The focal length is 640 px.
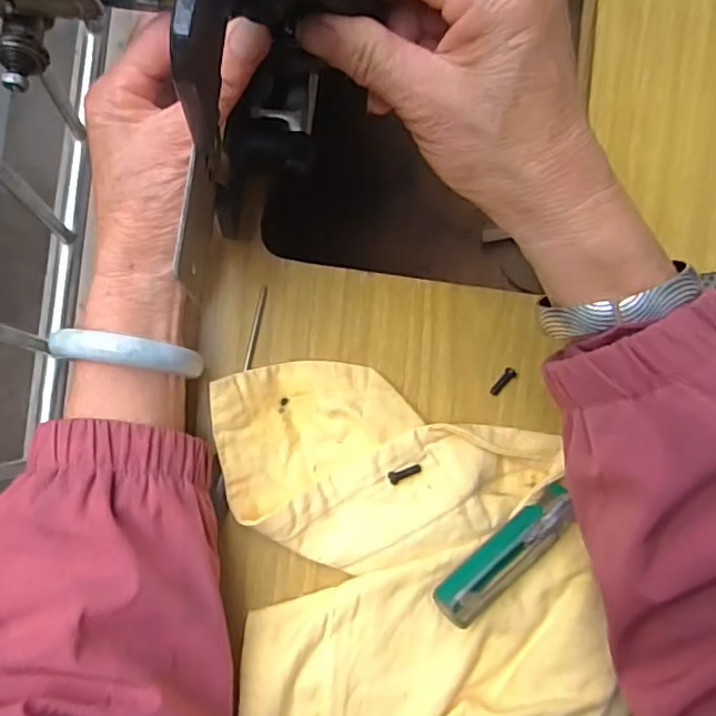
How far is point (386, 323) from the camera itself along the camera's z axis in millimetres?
360

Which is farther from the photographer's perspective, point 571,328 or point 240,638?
point 240,638

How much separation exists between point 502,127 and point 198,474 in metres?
0.197

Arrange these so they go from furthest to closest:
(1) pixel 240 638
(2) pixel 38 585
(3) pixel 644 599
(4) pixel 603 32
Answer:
(4) pixel 603 32
(1) pixel 240 638
(3) pixel 644 599
(2) pixel 38 585

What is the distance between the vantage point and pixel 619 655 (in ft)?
1.003

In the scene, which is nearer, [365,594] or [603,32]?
[365,594]

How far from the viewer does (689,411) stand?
0.257m

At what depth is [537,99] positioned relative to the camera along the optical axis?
0.791 feet

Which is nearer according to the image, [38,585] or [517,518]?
[38,585]

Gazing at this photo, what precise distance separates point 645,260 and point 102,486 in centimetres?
23.5

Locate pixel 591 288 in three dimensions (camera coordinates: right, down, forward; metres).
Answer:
(0.090, -0.027, 0.264)

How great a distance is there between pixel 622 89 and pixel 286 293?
23.6 centimetres

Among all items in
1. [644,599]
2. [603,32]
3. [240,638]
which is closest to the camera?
[644,599]

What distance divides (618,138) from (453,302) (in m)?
0.143

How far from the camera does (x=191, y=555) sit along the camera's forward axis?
10.59 inches

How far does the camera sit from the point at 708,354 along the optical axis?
259 mm

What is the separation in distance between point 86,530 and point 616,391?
0.727ft

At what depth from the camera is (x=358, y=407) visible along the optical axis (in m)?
0.341

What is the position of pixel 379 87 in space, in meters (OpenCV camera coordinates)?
(0.007, -0.108, 0.257)

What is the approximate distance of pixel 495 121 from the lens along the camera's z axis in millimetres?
243

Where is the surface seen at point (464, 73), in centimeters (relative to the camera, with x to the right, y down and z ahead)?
(3.8, -10.5, 24.1)

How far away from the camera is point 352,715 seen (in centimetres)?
32.4

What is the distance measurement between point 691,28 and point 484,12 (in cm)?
25.3
